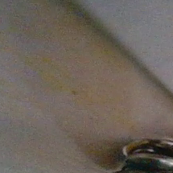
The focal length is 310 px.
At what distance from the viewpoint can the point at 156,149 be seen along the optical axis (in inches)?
2.74

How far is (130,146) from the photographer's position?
7.3 cm

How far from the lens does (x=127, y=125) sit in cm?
6.8

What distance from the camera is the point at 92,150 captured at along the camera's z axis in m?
0.08

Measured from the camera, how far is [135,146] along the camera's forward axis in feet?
0.24

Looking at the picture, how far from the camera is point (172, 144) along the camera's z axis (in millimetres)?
69

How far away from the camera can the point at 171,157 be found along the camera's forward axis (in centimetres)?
6.7

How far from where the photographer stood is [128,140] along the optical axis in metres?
0.07
